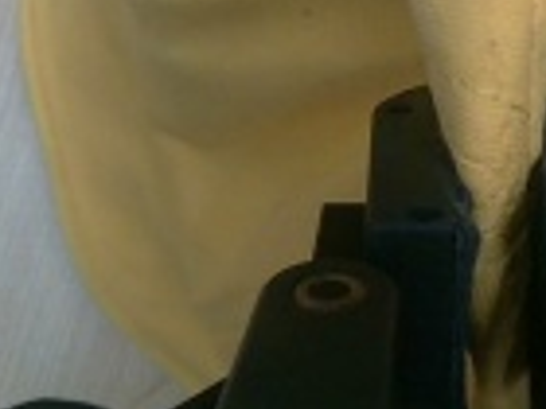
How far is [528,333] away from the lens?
0.090 metres

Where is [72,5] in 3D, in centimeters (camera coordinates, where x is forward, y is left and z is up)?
(21.8, 4.9, 5.0)

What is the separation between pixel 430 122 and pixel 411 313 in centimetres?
2.9

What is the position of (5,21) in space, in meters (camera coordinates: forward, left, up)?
(0.231, 0.069, 0.048)

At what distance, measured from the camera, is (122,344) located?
24.2 centimetres

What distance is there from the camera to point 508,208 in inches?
3.46

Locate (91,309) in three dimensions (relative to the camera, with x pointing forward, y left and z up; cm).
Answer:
(24.2, 4.8, -2.8)

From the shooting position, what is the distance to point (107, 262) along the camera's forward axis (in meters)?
0.228

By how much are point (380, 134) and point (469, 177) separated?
14 mm

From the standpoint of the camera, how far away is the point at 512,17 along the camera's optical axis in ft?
0.277

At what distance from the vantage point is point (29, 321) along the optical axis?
246 mm

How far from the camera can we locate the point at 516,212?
88 millimetres

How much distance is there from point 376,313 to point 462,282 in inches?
0.52

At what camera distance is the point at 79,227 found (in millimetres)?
229

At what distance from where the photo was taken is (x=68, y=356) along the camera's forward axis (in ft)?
0.808
